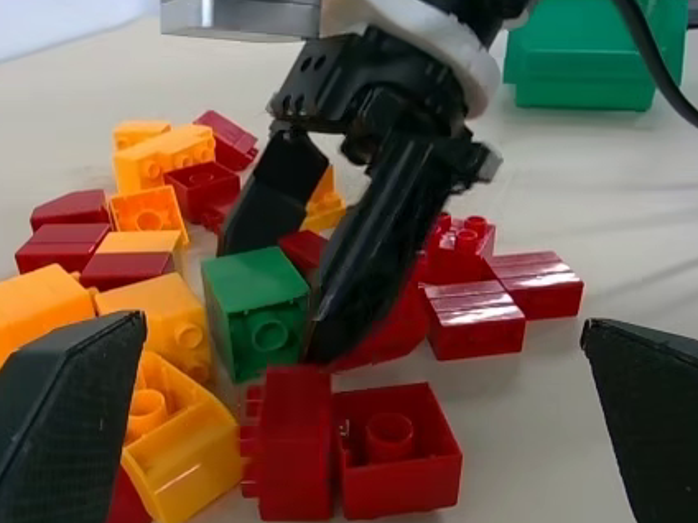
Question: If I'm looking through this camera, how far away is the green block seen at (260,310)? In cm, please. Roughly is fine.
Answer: 21 cm

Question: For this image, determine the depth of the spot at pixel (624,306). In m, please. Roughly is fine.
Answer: 0.27 m

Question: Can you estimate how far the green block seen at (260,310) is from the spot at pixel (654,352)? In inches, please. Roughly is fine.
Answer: 6 in

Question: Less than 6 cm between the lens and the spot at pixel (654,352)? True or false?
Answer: false

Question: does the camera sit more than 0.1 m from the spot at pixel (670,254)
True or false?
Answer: true

